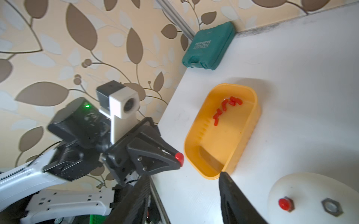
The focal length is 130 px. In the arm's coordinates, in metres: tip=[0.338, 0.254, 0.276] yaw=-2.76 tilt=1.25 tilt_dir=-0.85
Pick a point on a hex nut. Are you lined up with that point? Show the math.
Hex nut: pixel (331, 206)
Going straight down, the gripper lands at: (278, 199)
Offset right in the image ≈ 0.071 m
Offset up in the image ≈ -0.013 m
Image right, in the arm's axes = (cos(yaw), sin(yaw)) = (cos(-2.76), sin(-2.76)) = (-0.928, -0.372)
Image up, in the arm's axes = (-sin(yaw), cos(yaw)) = (0.372, -0.928)
Move = offset right * image right + offset up * image up = 0.071 * (-0.928, -0.372) + (-0.013) * (0.372, -0.928) = (-0.071, -0.014) m
New position = tip + move = (0.338, 0.254) + (-0.071, -0.014) = (0.267, 0.240) m
Length of the move = sqrt((-0.071)^2 + (-0.014)^2) = 0.072 m
Lined up (within 0.02 m)? 0.072 >= 0.02, so no
